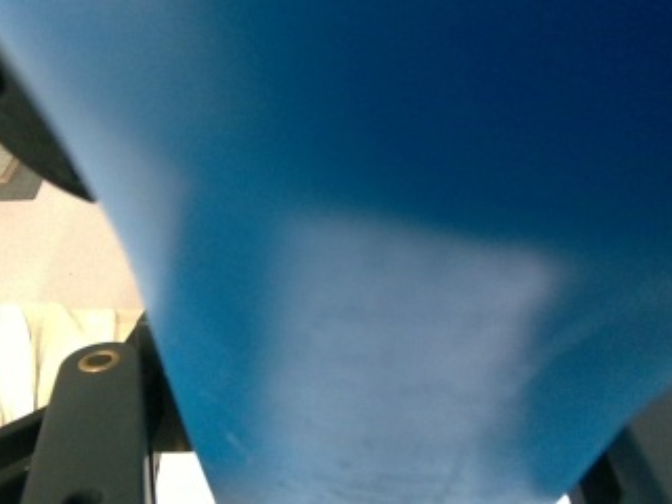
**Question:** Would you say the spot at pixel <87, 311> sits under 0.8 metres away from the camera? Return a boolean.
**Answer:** True

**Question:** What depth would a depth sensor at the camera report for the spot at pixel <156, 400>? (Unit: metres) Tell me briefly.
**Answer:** Maybe 0.080 metres.

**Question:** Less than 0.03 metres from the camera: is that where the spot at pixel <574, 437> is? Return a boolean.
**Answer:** False

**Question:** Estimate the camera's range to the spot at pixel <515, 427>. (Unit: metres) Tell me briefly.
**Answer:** The camera is 0.064 metres from the spot at pixel <515, 427>.

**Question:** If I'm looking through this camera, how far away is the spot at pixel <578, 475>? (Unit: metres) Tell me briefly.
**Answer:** It's about 0.077 metres away.

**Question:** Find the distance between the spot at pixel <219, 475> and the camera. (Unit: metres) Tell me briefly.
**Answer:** The camera is 0.081 metres from the spot at pixel <219, 475>.

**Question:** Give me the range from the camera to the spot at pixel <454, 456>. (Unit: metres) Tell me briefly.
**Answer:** Its depth is about 0.068 metres.

